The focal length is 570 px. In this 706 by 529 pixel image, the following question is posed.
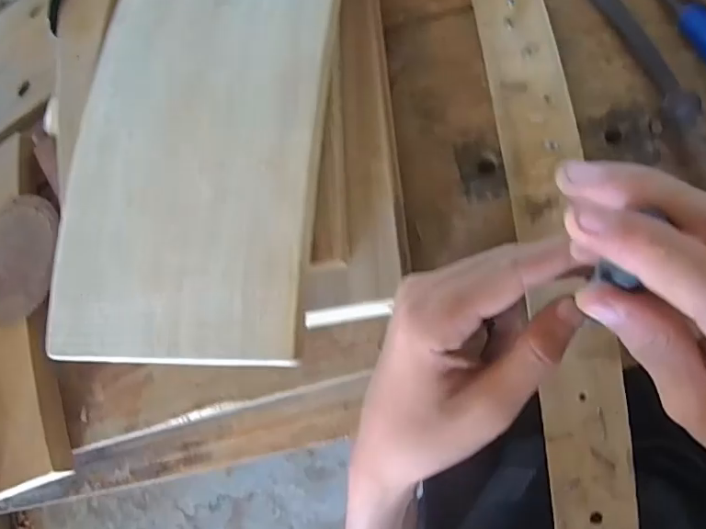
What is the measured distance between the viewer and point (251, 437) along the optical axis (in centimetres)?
32.6

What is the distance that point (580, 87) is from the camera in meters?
0.30

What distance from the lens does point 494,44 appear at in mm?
302

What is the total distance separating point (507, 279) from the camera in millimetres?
192

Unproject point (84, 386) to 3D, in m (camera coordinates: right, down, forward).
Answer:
(-0.184, 0.074, 0.347)

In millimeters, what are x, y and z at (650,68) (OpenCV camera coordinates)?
(161, -119, 278)

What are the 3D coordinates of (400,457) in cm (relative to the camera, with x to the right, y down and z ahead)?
(1.8, 7.5, 21.2)

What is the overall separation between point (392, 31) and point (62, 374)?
0.31 meters

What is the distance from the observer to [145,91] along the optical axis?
0.30 metres

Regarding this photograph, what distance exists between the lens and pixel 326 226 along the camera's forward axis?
0.866 feet

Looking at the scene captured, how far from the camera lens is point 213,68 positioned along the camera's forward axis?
0.953 ft

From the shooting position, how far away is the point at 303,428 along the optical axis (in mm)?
316

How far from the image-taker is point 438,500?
42.9 centimetres
